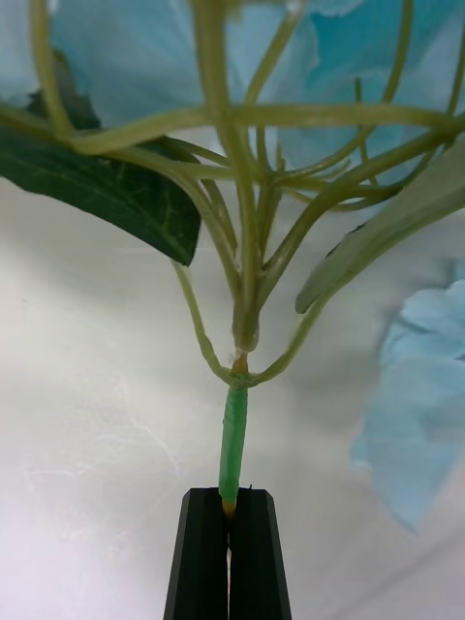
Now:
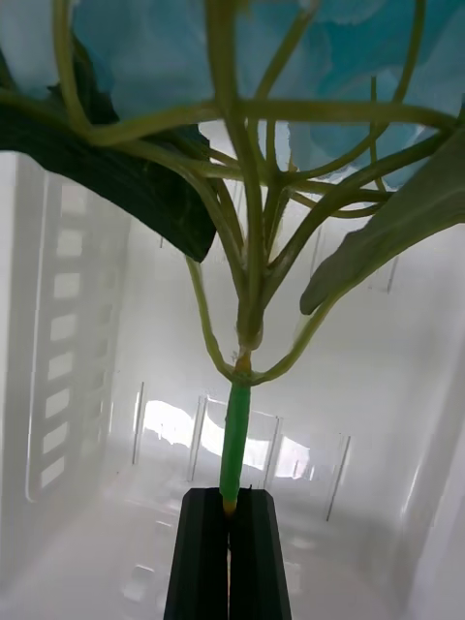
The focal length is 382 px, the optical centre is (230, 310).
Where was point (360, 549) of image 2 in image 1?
out of view
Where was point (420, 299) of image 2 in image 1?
out of view
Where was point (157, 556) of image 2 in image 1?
out of view
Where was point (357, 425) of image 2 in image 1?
out of view
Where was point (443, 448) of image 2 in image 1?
out of view
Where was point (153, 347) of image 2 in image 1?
out of view
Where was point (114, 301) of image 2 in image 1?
out of view
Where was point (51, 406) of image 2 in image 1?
out of view
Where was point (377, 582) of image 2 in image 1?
out of view
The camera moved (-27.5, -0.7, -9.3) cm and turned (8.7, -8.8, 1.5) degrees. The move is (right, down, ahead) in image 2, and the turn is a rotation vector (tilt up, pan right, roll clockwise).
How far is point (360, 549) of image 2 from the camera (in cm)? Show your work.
In image 1: out of view, so can't triangulate
Depth by eye ≈ 28.2 cm
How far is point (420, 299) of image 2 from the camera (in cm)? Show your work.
In image 1: out of view, so can't triangulate
Depth by eye ≈ 24.6 cm
